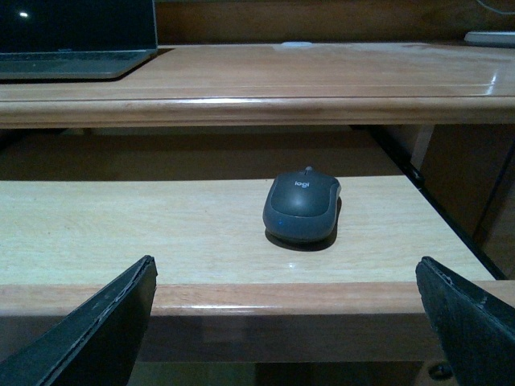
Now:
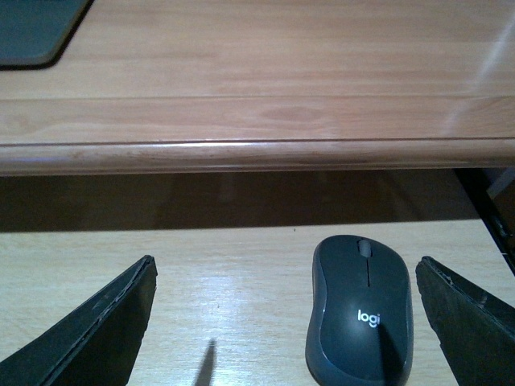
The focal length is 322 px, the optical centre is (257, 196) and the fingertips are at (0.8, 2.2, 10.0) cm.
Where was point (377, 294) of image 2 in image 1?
[310, 177]
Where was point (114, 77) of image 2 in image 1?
[154, 82]
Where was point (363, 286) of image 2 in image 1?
[301, 174]
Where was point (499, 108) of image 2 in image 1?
[388, 89]
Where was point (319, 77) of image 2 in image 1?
[279, 82]
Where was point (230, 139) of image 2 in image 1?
[218, 97]
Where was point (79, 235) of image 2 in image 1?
[114, 182]
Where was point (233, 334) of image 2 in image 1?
[215, 222]
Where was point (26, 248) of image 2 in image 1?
[77, 188]
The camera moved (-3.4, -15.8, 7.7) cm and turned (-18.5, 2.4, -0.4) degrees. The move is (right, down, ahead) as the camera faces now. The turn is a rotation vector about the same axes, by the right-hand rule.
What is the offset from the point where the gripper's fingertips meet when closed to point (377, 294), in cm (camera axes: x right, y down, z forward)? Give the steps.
In image 1: (310, 177)
Lens distortion: small
Without the rotation = (310, 177) rotated by (18.5, -2.4, 0.4) degrees = (300, 68)
Shift in y = 68 − 294 = -226 px
Pixels from centre = 68 − 196 = -128 px
Depth = (focal length × move down − pixels from centre × move ahead) ÷ shift = (322 × (-15.8) − (-128) × 7.7) ÷ (-226) = (-5087.6 − (-985.6)) ÷ (-226) = -4102 ÷ (-226) = 18.2 cm
Right of the camera = (x − centre x) × depth ÷ focal length = (377 − 257) × 18.2 ÷ 322 = 6.8 cm
Down from the camera = (y − centre y) × depth ÷ focal length = (294 − 196) × 18.2 ÷ 322 = 5.5 cm
Offset = (right, down, depth) − fingertips = (6.8, 5.5, 18.2) − (0.8, 2.2, 10.0) = (6.0, 3.3, 8.2) cm
Between the fingers? no
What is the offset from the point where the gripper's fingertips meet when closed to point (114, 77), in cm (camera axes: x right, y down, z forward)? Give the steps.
In image 1: (154, 82)
Lens distortion: small
Without the rotation = (154, 82) rotated by (18.5, -2.4, 0.4) degrees = (118, -60)
Shift in y = -60 − 77 = -137 px
Pixels from centre = -60 − 196 = -256 px
Depth = (focal length × move down − pixels from centre × move ahead) ÷ shift = (322 × (-15.8) − (-256) × 7.7) ÷ (-137) = (-5087.6 − (-1971.2)) ÷ (-137) = -3116.4 ÷ (-137) = 22.7 cm
Right of the camera ≈ -10.3 cm
Down from the camera ≈ -8.6 cm
Offset = (right, down, depth) − fingertips = (-10.3, -8.6, 22.7) − (0.8, 2.2, 10.0) = (-11.1, -10.8, 12.7) cm
Between the fingers? no
